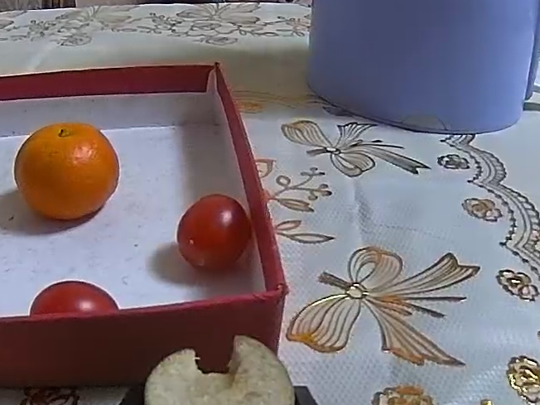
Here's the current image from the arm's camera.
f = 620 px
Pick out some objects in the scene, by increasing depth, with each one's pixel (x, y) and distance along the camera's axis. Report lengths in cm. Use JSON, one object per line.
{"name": "red cherry tomato", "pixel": [64, 296], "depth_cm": 17.7}
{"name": "red cherry tomato", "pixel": [214, 232], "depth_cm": 21.5}
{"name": "orange fruit", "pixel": [63, 171], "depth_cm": 23.4}

